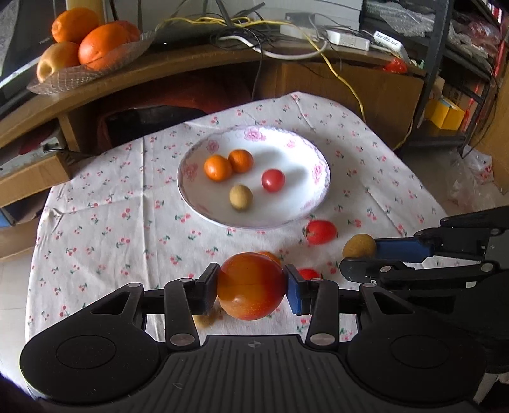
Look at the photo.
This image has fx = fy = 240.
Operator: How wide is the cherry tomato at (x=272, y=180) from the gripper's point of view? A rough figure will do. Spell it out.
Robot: three centimetres
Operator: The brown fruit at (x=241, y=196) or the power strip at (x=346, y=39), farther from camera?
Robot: the power strip
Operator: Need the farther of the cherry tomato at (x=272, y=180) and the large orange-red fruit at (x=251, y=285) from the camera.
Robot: the cherry tomato
